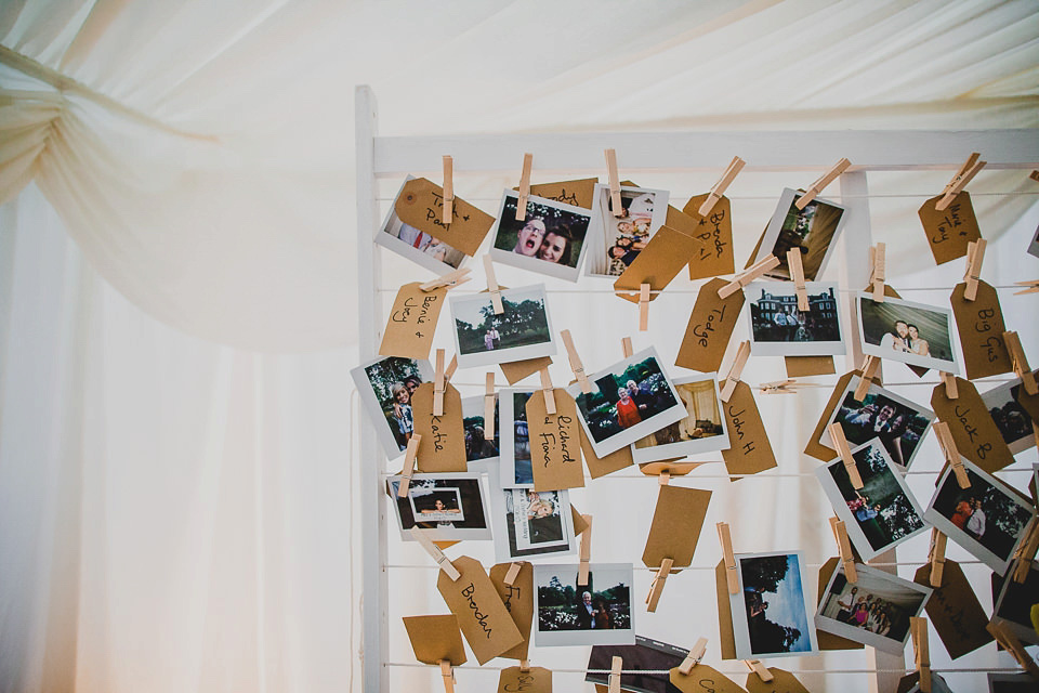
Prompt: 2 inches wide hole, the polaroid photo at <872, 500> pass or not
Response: No

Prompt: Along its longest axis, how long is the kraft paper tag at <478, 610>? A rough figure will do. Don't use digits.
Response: Four inches

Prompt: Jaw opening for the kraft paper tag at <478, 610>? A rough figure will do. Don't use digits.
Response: Two inches

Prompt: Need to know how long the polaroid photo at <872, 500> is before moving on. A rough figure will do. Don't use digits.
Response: Four inches

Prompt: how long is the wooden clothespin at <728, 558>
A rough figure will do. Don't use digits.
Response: Three inches

